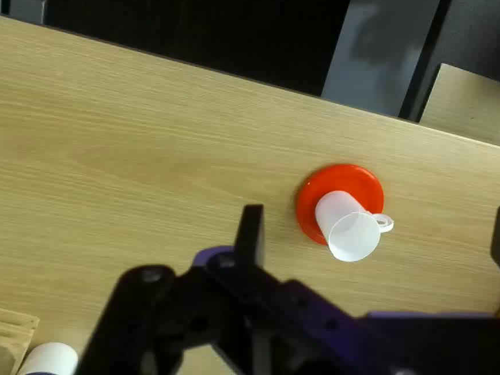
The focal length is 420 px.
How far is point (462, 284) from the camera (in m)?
0.752
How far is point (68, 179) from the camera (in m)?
0.536
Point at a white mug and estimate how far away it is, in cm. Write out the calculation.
Position in the image: (352, 227)
Edges: (315, 210), (377, 245)
Size in pixels = sqrt((377 - 315)**2 + (245 - 210)**2) = 71 px
True size ~ 10.0 cm
Distance = focal length * true size / size in pixels = 420 * 10.0 / 71 = 59.2 cm
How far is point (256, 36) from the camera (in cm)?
120.2
